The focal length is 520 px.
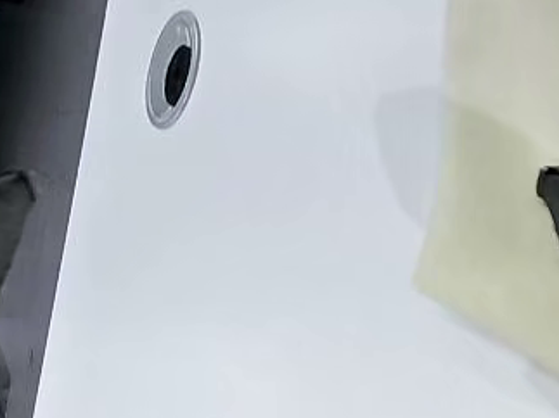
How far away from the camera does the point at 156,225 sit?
27.7 cm

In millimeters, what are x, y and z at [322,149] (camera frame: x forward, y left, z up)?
(163, -14, 19)

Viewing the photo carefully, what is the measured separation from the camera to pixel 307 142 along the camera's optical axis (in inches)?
6.71

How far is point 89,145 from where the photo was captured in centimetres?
43.9

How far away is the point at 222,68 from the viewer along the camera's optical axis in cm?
23.2

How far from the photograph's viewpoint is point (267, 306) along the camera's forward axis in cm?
17.9

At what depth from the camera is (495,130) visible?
0.347 feet

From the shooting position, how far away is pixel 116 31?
42.1 cm

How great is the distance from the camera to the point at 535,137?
3.87 inches

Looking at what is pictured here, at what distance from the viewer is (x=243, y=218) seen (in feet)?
0.655
